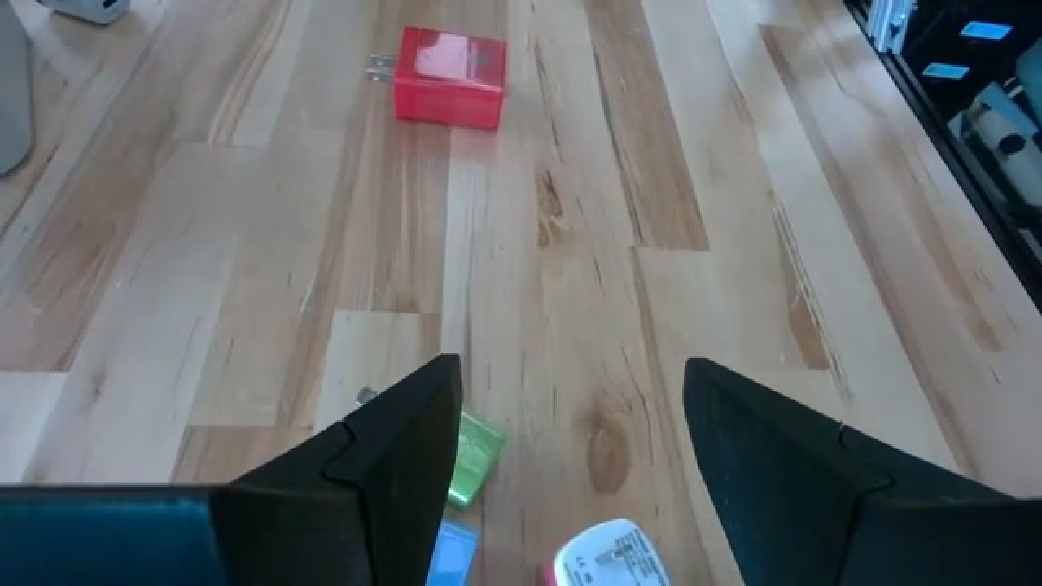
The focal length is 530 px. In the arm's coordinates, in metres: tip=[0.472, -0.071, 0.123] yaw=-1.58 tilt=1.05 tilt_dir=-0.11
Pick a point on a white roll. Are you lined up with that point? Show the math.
White roll: pixel (611, 559)
Where the gripper would land if lowered straight down: (507, 527)
Gap right in the image ~ 0.027 m
Gap up in the image ~ -0.017 m
Image right, in the arm's axes = (cos(yaw), sin(yaw)) = (cos(-1.58), sin(-1.58)) = (-0.009, -1.000)
Image up, in the arm's axes = (-sin(yaw), cos(yaw)) = (1.000, -0.009)
Move = gap right * image right + gap up * image up = 0.027 * (-0.009, -1.000) + (-0.017) * (1.000, -0.009) = (-0.017, -0.027) m
Target = tip + move = (0.472, -0.071) + (-0.017, -0.027) = (0.455, -0.098) m
Distance to move = sqrt((-0.017)**2 + (-0.027)**2) = 0.032 m
Lined up (within 0.02 m)? 0.032 >= 0.02, so no
